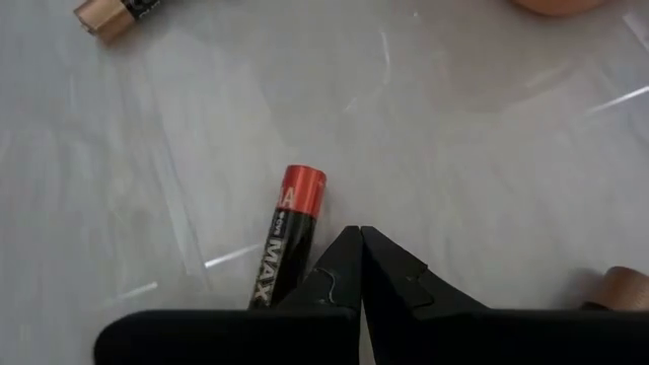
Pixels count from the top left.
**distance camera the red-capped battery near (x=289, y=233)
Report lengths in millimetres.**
102

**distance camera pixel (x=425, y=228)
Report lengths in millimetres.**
114

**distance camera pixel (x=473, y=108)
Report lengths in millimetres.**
128

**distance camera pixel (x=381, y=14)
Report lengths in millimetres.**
141

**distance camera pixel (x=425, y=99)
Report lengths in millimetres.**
129

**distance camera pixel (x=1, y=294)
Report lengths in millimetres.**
105

